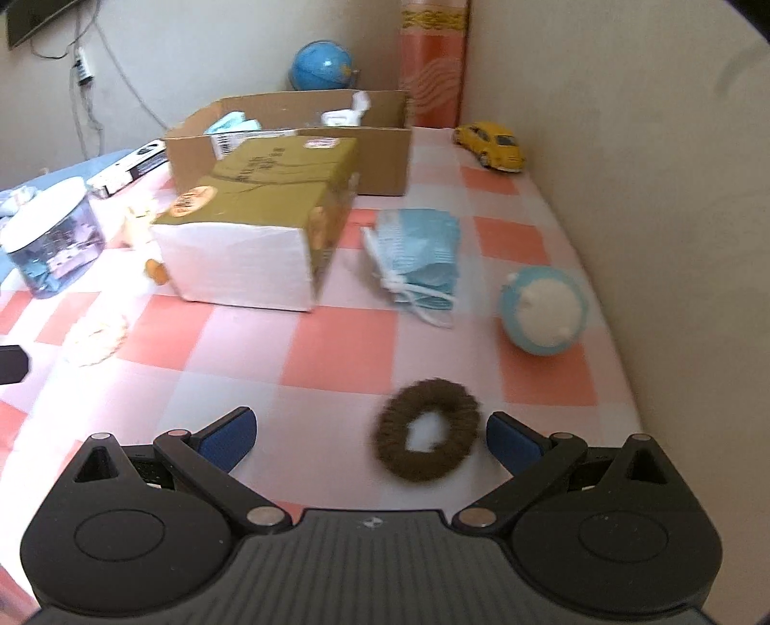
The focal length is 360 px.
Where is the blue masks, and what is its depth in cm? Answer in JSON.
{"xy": [424, 259], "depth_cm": 18.7}
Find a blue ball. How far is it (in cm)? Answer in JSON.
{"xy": [544, 310], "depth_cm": 15.5}
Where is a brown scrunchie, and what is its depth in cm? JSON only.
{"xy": [428, 429], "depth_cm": 15.4}
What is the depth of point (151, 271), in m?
0.219
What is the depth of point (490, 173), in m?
0.342
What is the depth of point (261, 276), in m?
0.184
